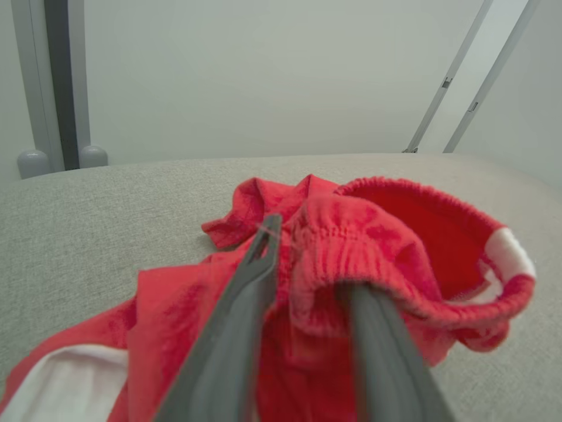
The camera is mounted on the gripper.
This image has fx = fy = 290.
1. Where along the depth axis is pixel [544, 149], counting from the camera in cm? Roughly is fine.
About 77 centimeters
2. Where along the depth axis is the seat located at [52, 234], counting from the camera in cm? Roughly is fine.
About 19 centimeters
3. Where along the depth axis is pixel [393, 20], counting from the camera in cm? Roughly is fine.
About 68 centimeters
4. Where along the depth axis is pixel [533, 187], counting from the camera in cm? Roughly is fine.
About 56 centimeters
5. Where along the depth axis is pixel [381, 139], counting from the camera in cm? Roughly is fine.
About 97 centimeters
